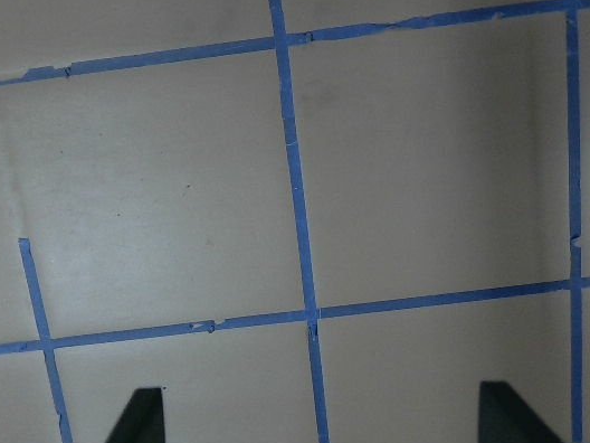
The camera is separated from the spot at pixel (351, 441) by 50.6 cm.
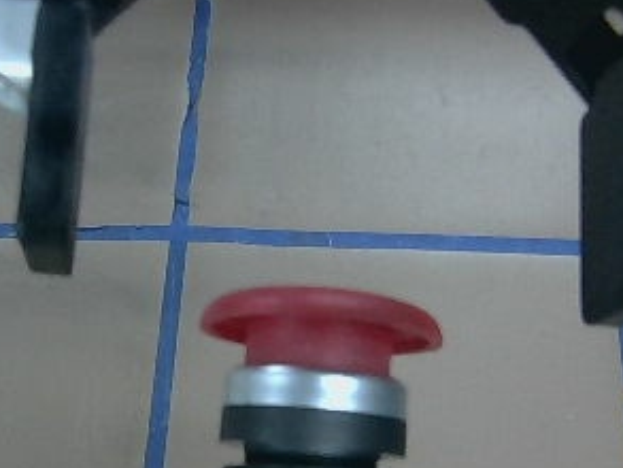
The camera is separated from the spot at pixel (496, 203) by 57.1 cm.
